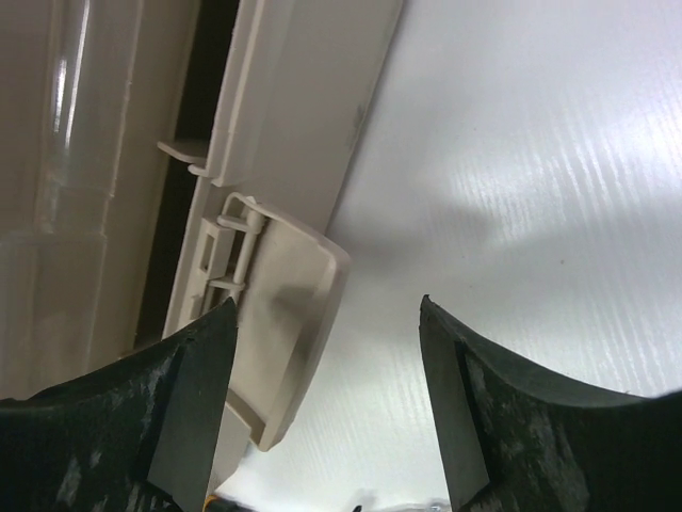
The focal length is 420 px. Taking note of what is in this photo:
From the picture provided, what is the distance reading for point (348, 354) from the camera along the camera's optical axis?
0.841 ft

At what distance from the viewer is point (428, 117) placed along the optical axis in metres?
0.211

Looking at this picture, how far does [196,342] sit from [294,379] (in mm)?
53

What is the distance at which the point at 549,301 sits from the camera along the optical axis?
191 mm

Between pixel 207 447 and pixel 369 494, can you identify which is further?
pixel 369 494

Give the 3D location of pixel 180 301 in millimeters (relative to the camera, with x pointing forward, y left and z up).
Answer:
(166, 65, -17)

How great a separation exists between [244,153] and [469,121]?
11.1cm

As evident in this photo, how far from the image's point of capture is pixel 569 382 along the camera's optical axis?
0.079m

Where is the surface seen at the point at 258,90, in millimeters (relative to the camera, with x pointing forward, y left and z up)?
(146, 30, 59)

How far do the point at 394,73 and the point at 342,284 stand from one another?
0.132 metres

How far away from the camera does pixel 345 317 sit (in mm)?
254

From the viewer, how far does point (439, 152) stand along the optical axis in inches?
8.26

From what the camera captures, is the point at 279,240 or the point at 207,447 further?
the point at 279,240

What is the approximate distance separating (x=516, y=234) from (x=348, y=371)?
129 mm

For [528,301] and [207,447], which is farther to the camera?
[528,301]

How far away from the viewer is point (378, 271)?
23.8 cm

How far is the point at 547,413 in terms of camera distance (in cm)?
5.6

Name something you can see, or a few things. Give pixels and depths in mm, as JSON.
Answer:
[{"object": "loose beige latch", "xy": [282, 320], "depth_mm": 156}]
